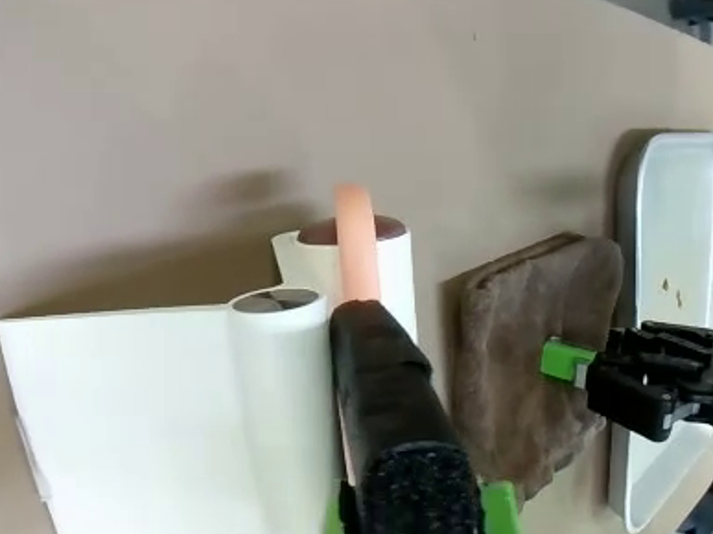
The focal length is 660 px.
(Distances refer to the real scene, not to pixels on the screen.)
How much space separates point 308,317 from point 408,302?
0.280ft

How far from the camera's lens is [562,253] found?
0.401 metres

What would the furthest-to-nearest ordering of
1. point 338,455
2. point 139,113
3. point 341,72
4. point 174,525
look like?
point 341,72, point 139,113, point 174,525, point 338,455

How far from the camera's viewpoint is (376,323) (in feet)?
0.558

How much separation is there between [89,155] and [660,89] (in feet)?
1.603

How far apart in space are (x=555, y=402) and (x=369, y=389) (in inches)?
12.54

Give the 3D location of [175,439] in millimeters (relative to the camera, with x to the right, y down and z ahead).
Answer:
(-54, 50, 188)

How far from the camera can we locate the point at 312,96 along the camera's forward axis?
0.274 metres

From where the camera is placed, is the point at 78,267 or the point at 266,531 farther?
the point at 78,267

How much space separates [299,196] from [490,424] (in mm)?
182

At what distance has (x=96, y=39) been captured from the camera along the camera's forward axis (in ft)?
0.681

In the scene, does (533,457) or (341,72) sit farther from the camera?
(533,457)

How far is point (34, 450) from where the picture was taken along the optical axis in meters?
0.200

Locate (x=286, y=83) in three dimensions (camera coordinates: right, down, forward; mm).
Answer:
(-29, -75, 264)

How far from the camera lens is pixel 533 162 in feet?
1.295

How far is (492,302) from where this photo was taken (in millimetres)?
355

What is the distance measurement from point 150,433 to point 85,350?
0.104ft

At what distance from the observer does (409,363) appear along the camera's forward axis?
14.4cm

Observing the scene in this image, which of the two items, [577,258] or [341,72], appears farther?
[577,258]

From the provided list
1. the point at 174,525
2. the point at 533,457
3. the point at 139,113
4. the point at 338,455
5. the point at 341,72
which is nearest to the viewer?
the point at 338,455

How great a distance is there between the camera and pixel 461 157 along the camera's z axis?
13.60 inches

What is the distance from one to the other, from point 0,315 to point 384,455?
5.84 inches

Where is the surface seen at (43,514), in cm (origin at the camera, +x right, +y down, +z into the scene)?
(-11.3, 8.2, 20.6)
